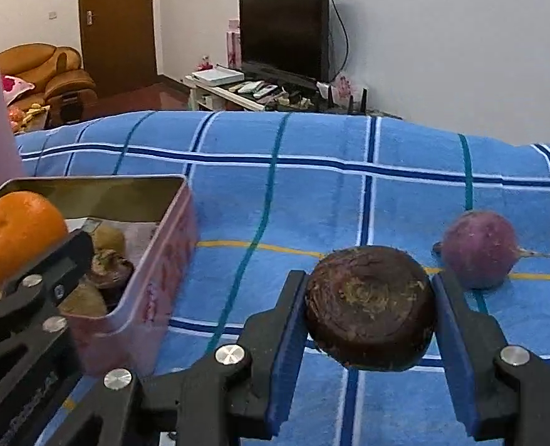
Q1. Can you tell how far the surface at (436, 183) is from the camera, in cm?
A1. 27.4 centimetres

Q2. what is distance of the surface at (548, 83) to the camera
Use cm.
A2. 92.1 centimetres

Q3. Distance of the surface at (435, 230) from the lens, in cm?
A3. 26.8 centimetres

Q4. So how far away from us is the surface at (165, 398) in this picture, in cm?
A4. 7.6 centimetres

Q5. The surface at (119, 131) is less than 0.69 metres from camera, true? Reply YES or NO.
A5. YES

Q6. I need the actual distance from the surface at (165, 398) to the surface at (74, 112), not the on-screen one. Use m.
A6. 3.426 metres

